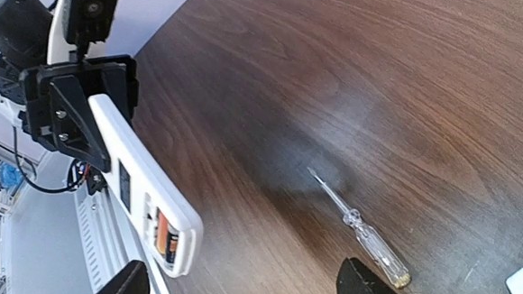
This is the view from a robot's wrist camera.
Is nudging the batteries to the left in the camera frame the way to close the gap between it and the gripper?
no
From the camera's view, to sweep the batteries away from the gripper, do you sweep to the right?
no
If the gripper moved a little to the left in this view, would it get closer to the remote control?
yes
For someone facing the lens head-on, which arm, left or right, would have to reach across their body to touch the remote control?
left
